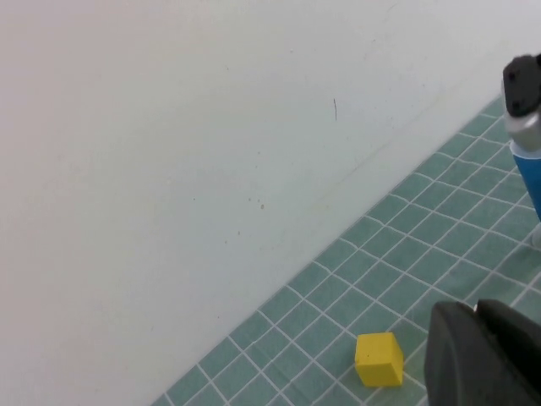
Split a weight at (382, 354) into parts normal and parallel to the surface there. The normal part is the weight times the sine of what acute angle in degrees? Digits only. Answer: 89
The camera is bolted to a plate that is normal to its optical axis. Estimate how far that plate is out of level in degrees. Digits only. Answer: 60
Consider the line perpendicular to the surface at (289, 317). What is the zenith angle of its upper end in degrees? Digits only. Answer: 0
